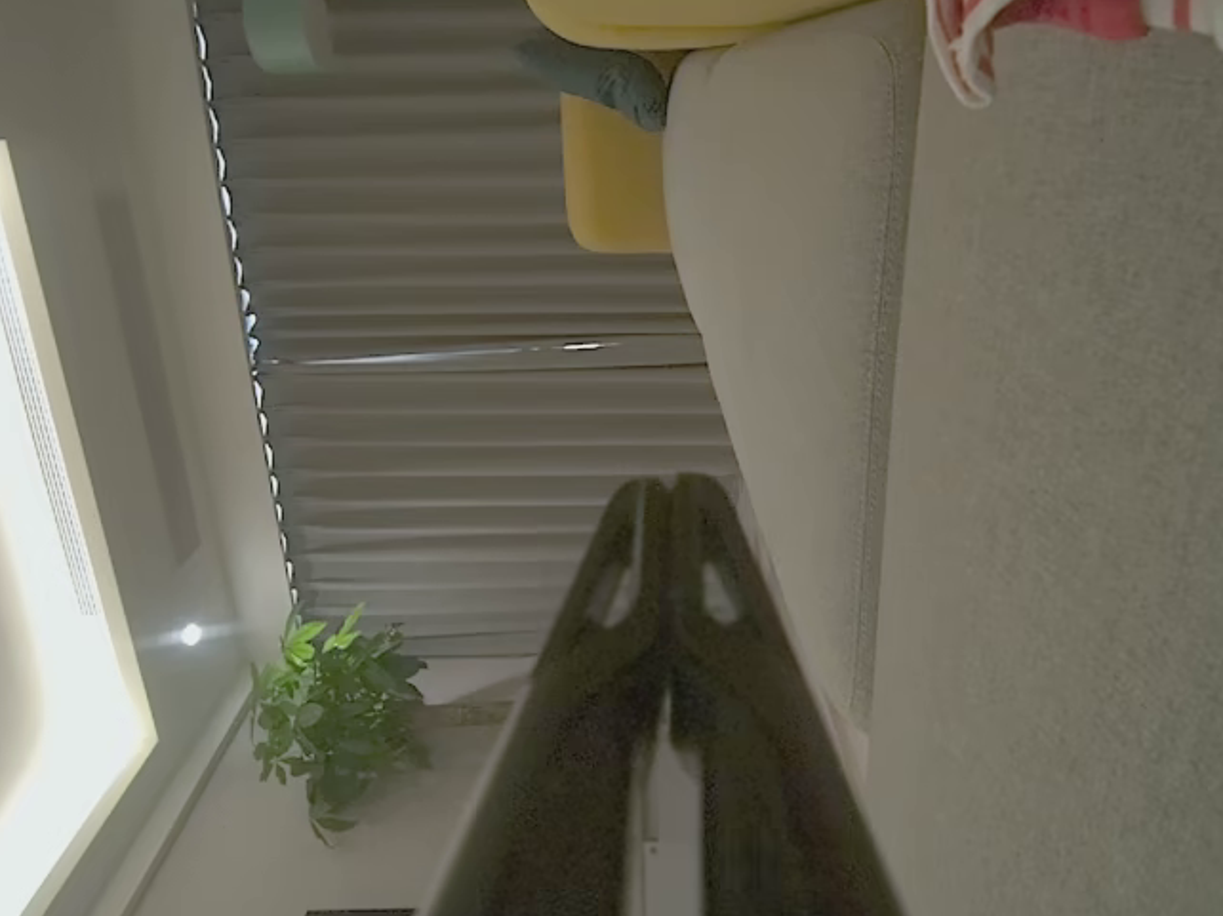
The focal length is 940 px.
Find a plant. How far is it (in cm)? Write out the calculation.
Location: (341, 701)
Opposite edges: (261, 772), (402, 656)
Apparent size = sqrt((402 - 261)^2 + (772 - 656)^2) = 183 px
Actual size: about 70.3 cm
Distance = focal length * actual size / apparent size = 940 * 70.3 / 183 = 361.1 cm
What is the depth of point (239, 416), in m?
3.99
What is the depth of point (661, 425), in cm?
409.7
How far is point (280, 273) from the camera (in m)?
3.82
